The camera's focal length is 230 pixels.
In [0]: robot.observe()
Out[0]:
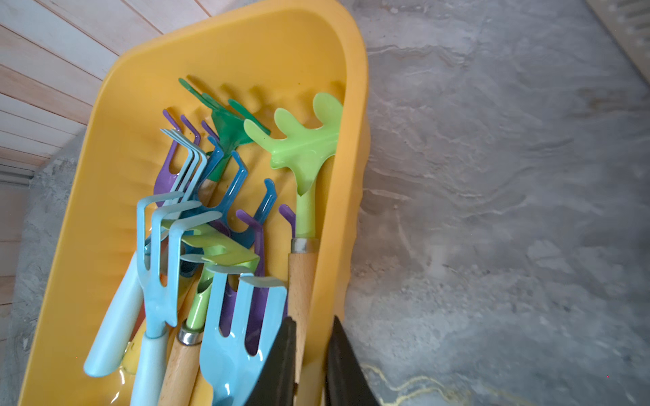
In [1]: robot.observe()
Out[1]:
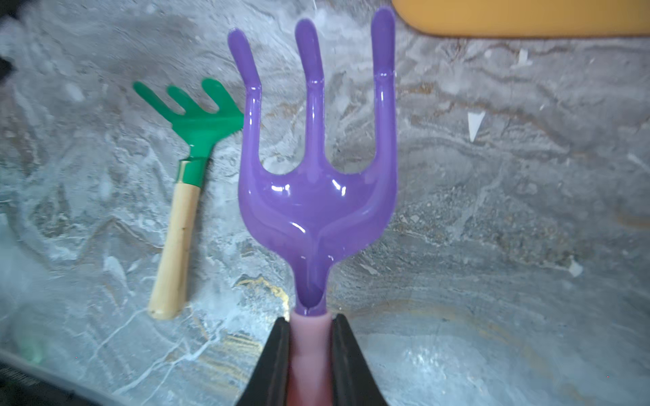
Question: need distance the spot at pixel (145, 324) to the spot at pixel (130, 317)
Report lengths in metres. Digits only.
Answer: 0.017

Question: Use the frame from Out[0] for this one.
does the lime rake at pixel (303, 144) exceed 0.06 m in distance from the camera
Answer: Yes

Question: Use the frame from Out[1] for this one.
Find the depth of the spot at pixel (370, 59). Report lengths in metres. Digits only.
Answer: 0.175

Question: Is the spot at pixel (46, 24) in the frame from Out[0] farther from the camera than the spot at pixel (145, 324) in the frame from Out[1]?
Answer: Yes

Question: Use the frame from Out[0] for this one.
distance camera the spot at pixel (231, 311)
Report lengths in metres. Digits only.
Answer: 0.146

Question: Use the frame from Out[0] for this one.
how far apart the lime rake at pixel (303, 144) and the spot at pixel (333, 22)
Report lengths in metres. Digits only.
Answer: 0.065

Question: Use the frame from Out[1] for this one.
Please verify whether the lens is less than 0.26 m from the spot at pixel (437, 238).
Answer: Yes

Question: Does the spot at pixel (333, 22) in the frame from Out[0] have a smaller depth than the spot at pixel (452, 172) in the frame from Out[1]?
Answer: Yes

